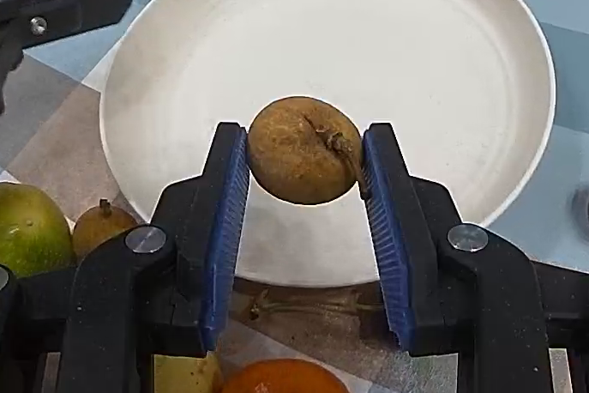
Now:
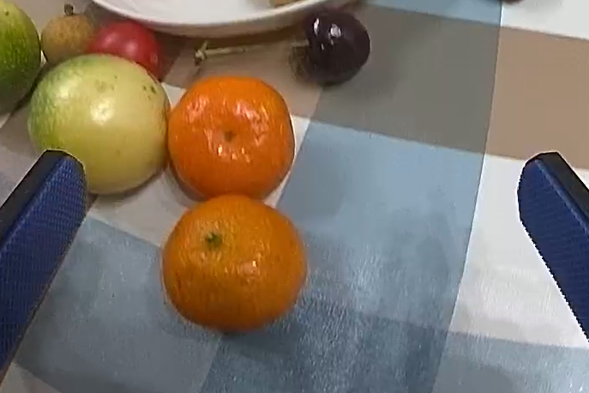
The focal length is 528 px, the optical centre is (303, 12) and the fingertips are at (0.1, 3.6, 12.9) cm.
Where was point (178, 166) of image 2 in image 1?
out of view
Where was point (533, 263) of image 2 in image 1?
out of view
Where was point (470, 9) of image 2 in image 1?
[570, 253]
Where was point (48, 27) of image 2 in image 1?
[81, 223]
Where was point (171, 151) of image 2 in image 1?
out of view
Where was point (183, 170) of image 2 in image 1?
out of view
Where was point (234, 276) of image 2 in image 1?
out of view
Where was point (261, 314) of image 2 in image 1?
out of view
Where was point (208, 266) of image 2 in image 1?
out of view
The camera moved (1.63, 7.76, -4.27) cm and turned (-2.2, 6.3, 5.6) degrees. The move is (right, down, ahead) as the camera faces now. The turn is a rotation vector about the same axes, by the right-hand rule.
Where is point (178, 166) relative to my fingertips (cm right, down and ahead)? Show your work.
Same point in image 1: out of view, so can't triangulate
Depth ≈ 16.1 cm
Right of the camera ≈ -4.0 cm
Down from the camera ≈ 4.9 cm
From the fingertips = (right, down, depth) − fingertips = (-4.0, 4.9, 16.1) − (0.1, 3.6, 12.9) = (-4.1, 1.3, 3.2) cm
Between the fingers? no
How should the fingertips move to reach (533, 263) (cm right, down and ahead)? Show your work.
Same point in image 1: out of view, so can't triangulate
Depth ≈ 14.4 cm
Right of the camera ≈ 7.4 cm
Down from the camera ≈ 8.0 cm
From the fingertips = (right, down, depth) − fingertips = (7.4, 8.0, 14.4) − (0.1, 3.6, 12.9) = (7.3, 4.4, 1.5) cm
Between the fingers? no
